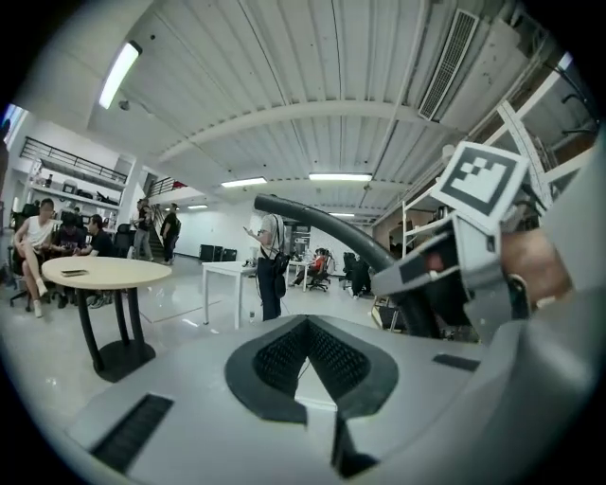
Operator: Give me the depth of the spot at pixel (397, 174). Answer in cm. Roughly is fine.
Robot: Roughly 277 centimeters
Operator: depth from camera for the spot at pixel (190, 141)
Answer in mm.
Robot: Roughly 1884 millimeters
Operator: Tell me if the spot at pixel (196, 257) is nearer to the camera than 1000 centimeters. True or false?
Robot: True
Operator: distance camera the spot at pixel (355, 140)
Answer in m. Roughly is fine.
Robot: Roughly 2.04 meters
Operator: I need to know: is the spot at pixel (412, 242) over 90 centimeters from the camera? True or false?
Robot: True
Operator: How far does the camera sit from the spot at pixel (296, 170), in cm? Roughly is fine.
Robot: Roughly 321 centimeters
